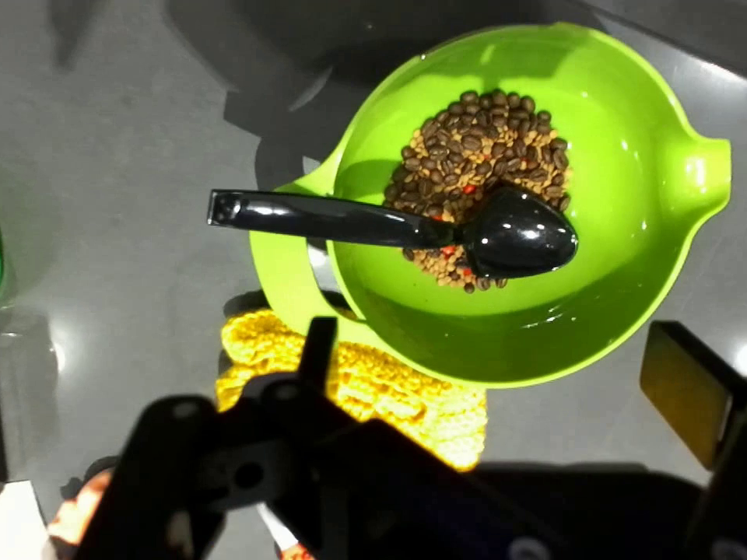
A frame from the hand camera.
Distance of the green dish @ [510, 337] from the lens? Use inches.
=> 15 inches
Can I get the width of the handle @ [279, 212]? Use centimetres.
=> 2 centimetres
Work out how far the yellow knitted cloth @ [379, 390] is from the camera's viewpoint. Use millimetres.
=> 358 millimetres
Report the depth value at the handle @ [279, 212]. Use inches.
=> 10 inches
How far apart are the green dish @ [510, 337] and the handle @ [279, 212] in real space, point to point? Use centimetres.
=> 19 centimetres
